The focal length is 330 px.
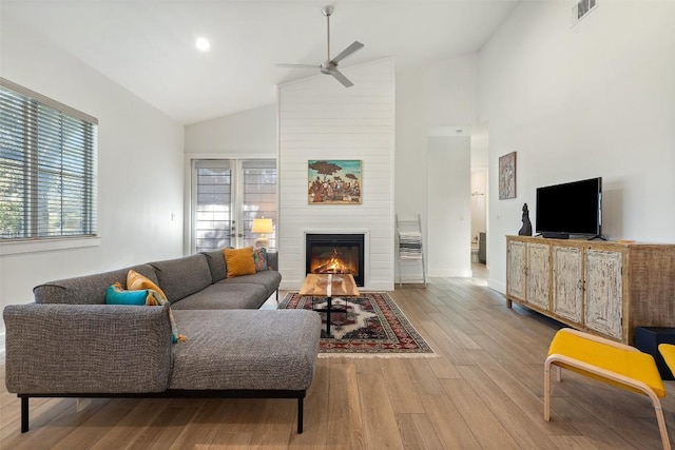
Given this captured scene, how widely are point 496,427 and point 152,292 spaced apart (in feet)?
6.82

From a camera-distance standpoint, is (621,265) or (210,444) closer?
(210,444)

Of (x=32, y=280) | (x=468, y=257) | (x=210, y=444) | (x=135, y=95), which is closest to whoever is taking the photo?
(x=210, y=444)

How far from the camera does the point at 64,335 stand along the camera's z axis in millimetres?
1630

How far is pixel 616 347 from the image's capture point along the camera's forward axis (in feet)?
6.40

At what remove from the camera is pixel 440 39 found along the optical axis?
5086 millimetres

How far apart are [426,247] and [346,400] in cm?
445

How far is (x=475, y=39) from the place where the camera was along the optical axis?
535cm

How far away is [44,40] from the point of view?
3090 millimetres

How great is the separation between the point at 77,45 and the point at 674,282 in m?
5.64

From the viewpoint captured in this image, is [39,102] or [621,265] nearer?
[621,265]

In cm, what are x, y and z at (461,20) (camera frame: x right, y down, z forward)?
(176, -290, 466)

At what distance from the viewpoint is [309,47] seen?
4.47m

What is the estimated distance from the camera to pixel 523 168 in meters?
4.56

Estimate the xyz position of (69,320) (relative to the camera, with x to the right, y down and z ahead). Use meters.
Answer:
(-1.33, 0.48, 1.63)

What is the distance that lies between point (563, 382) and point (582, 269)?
3.72 ft

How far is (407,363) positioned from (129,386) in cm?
185

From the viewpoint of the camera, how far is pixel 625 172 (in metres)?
2.96

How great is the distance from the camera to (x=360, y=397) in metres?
2.05

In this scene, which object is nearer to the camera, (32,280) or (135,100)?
(32,280)

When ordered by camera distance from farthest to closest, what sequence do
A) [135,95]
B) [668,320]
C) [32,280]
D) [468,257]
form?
[468,257]
[135,95]
[32,280]
[668,320]

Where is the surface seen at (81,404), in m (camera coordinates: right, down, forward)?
(-1.49, 1.05, 1.92)

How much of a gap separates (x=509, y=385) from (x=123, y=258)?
15.1ft
